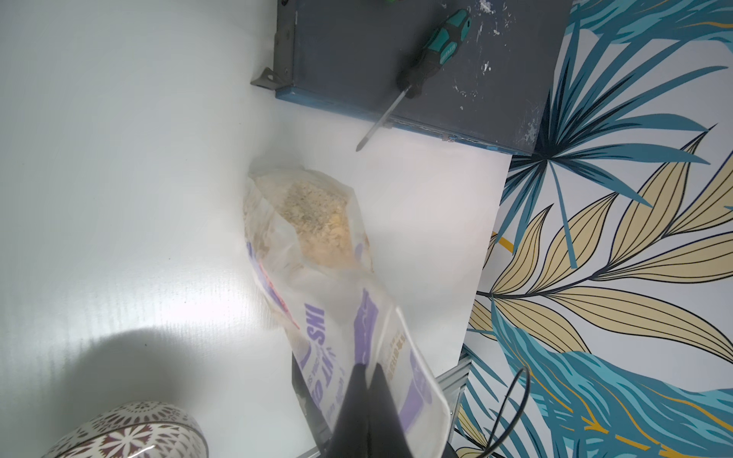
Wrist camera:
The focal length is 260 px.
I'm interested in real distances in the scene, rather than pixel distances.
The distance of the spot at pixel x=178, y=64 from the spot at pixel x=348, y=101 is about 13 centimetres.
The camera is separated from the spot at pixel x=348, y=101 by 23 centimetres.
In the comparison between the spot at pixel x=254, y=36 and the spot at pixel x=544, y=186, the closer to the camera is the spot at pixel x=254, y=36.
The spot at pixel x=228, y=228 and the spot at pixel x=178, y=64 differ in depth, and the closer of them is the spot at pixel x=178, y=64.
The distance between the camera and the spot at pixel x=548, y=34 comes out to 39 centimetres.
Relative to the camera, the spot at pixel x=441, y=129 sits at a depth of 31 centimetres.
